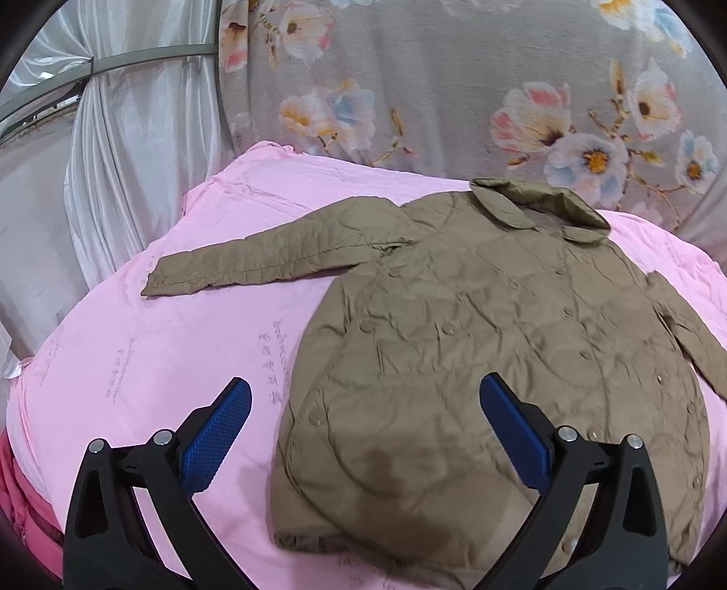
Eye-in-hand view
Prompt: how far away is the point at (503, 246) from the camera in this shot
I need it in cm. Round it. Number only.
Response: 37

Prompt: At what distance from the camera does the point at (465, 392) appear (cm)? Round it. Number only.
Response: 20

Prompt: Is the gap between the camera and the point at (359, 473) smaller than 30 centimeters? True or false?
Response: true

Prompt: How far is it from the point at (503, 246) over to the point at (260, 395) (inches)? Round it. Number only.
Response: 14

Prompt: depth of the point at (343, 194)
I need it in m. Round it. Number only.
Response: 0.52

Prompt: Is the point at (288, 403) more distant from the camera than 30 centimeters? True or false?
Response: false

